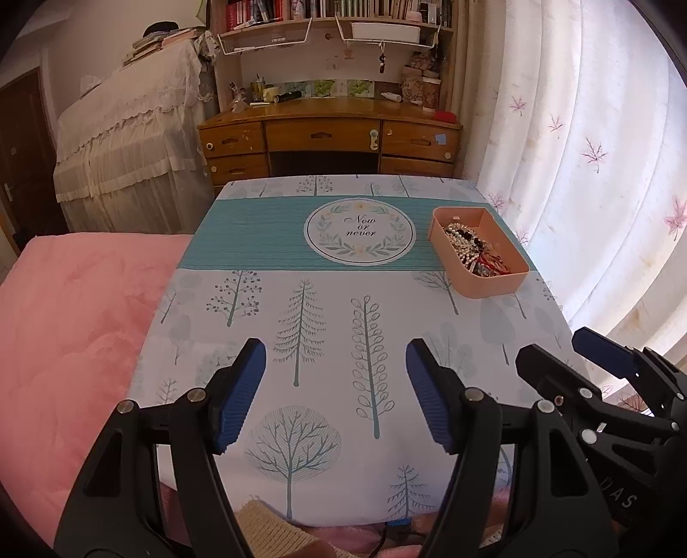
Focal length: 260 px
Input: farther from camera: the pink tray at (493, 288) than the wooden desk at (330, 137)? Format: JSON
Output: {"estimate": false}
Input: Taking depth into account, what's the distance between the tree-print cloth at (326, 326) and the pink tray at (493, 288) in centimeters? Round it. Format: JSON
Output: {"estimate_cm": 26}
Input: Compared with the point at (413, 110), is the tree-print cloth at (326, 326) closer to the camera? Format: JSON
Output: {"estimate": true}
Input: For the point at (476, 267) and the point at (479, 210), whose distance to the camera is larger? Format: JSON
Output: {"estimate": "point at (479, 210)"}
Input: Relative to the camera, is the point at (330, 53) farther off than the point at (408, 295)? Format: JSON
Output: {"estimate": true}
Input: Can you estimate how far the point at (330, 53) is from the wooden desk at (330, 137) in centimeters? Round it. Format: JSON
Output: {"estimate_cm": 69}
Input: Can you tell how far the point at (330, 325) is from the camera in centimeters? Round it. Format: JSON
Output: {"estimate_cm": 34}
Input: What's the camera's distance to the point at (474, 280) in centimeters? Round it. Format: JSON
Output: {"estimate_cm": 34}
